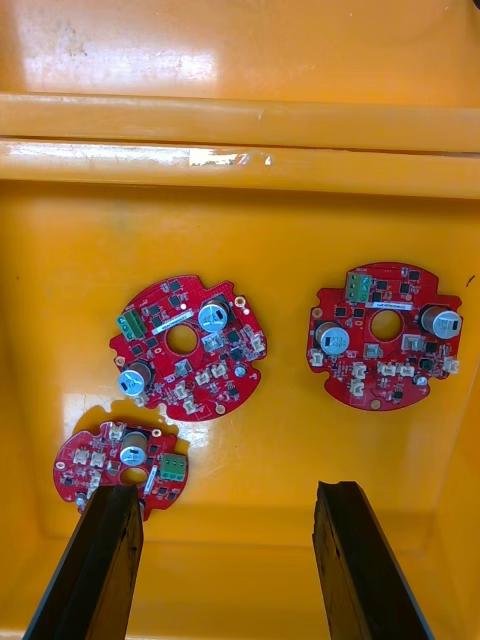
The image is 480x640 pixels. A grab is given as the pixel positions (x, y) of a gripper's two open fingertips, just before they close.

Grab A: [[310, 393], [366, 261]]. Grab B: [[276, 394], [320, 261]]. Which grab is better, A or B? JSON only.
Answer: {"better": "A", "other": "slips"}

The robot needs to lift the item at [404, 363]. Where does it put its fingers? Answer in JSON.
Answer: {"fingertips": [[334, 402], [368, 265]]}

